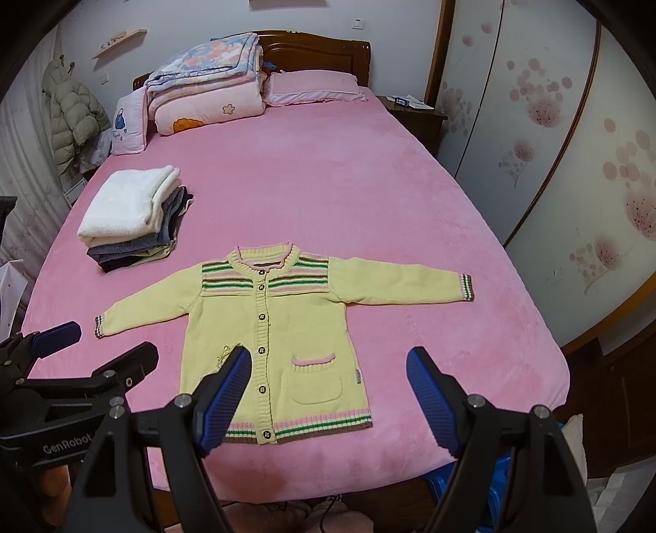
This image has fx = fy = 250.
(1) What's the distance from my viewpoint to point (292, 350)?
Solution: Approx. 0.41 meters.
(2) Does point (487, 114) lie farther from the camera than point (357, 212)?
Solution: Yes.
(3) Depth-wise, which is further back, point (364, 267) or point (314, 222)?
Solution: Point (314, 222).
